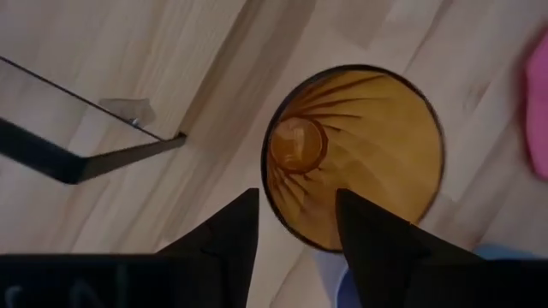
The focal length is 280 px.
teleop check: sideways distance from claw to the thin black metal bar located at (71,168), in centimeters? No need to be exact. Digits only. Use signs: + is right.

-8

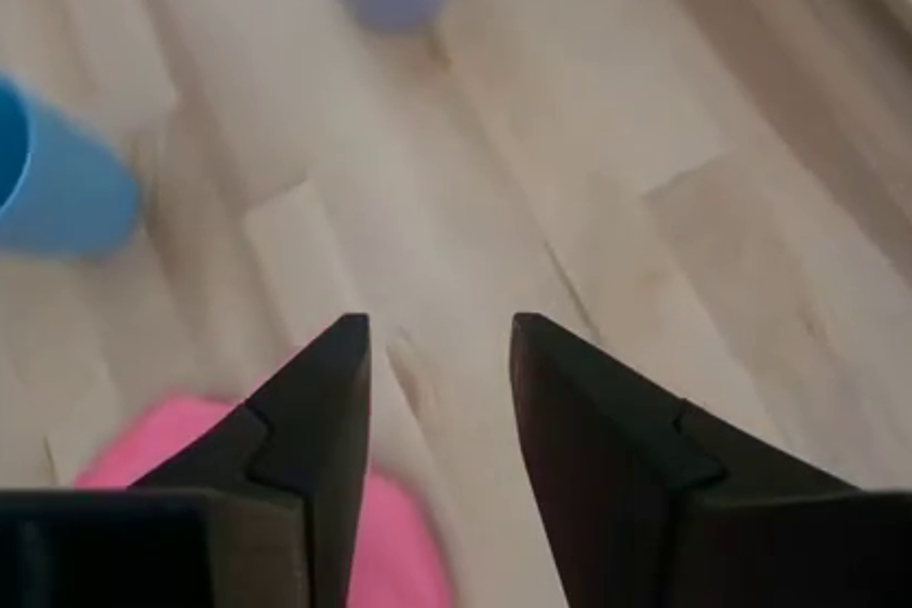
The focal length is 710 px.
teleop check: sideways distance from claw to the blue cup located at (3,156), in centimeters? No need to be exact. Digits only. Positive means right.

-20

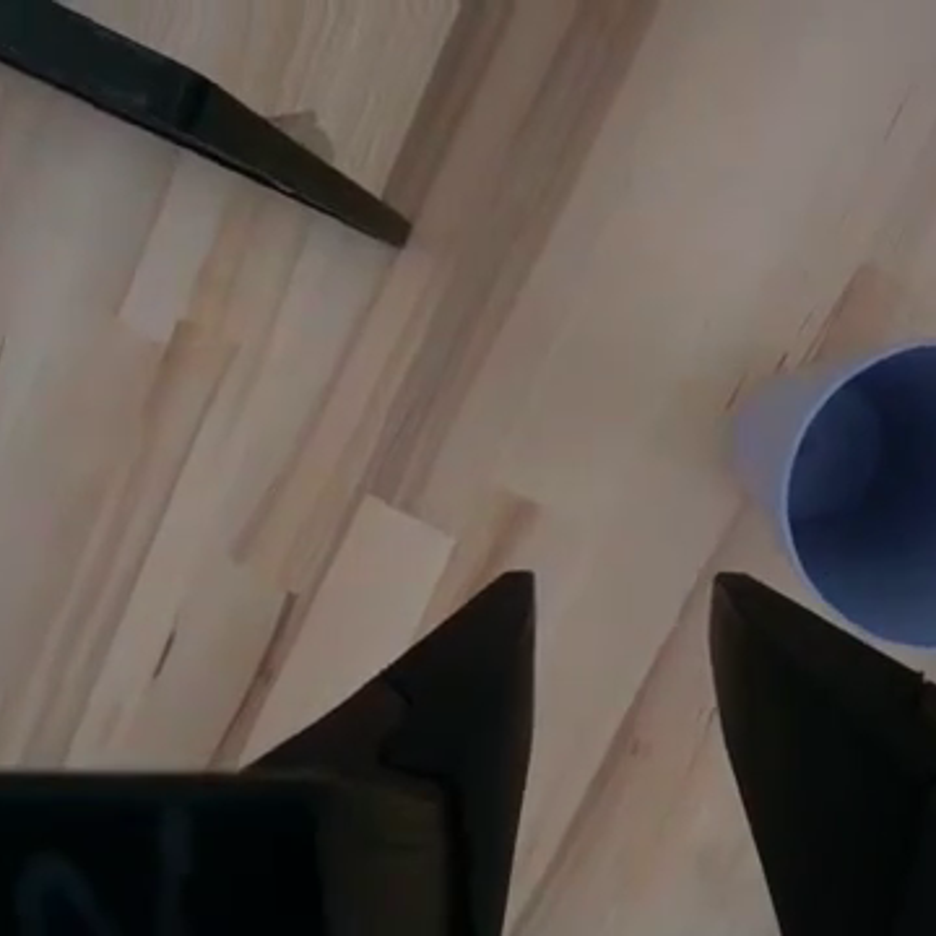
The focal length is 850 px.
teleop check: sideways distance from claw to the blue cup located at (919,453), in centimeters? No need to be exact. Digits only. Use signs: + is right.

+12

